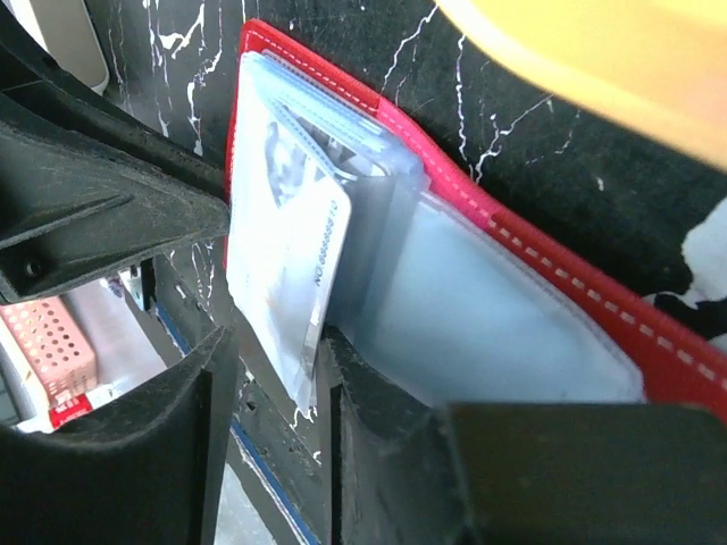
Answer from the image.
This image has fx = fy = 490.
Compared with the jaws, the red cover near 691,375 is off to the right.
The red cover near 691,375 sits 8 centimeters from the camera.
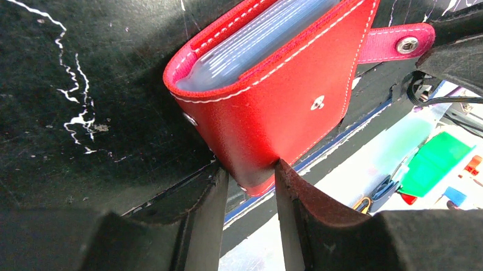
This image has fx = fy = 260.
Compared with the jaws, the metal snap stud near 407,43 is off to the right.
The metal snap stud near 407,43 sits 12 centimeters from the camera.
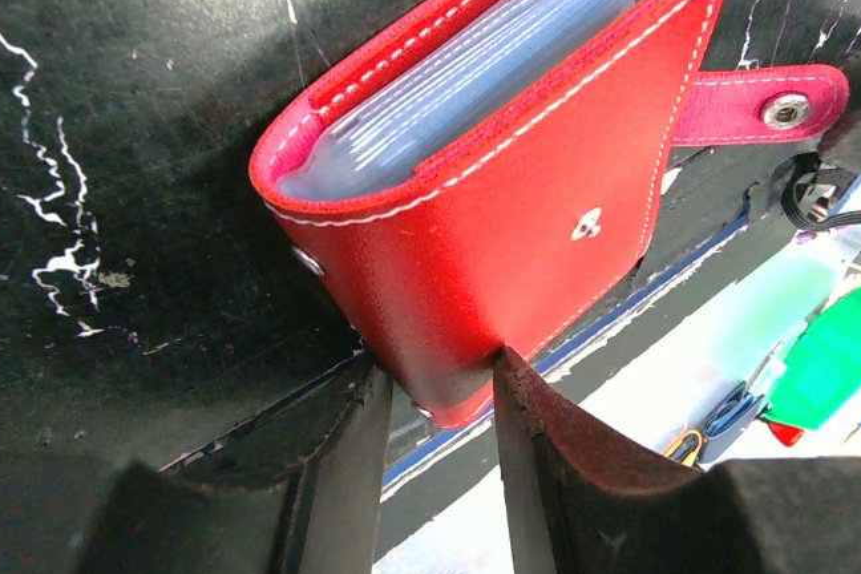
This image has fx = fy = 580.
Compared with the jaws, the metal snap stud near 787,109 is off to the right.
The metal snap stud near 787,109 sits 12 centimeters from the camera.
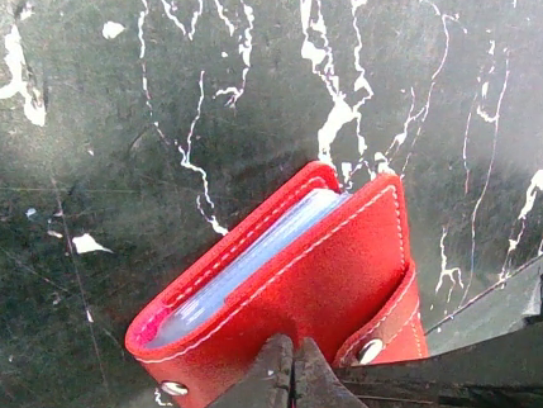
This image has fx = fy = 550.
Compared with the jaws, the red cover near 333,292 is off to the right.
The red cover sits 15 centimeters from the camera.
